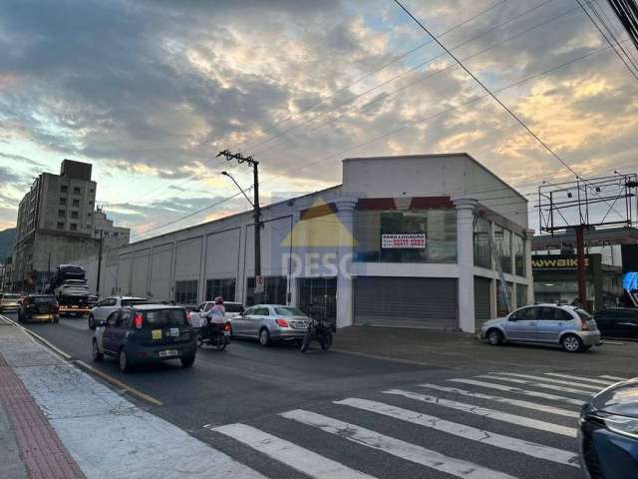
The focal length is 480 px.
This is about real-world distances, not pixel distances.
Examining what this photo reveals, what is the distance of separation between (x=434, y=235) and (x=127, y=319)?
18668 millimetres

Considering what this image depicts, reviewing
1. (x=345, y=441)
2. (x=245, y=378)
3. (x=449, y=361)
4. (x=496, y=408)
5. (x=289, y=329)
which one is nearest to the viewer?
(x=345, y=441)

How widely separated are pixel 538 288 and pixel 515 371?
1766 inches

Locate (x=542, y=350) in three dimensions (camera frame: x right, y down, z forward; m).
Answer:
(8.27, 4.11, 17.69)

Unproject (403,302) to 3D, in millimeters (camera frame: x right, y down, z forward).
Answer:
(4647, 3492, 26406)

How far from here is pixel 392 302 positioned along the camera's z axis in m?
26.5

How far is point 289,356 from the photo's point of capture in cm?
1506

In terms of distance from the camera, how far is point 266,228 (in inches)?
1361

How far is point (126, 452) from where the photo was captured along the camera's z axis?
5.52 m

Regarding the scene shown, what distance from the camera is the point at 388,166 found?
2778cm

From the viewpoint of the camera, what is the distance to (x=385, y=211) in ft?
90.3

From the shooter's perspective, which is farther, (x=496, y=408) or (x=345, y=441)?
(x=496, y=408)

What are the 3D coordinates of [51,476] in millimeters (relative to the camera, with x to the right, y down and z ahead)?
(-2665, 2357, 4766)

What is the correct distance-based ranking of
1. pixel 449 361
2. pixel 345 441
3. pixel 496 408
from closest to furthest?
pixel 345 441 < pixel 496 408 < pixel 449 361

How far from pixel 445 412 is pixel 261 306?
1282 centimetres

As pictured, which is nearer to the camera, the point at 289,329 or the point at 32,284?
the point at 289,329

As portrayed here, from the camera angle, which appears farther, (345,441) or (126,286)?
(126,286)

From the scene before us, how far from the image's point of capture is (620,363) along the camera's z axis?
1449cm

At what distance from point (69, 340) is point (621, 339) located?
24.9 m

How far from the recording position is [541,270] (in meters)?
47.9

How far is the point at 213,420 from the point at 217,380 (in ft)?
11.5

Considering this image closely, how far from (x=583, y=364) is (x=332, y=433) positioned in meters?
11.0

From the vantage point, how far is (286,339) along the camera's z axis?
17812 millimetres
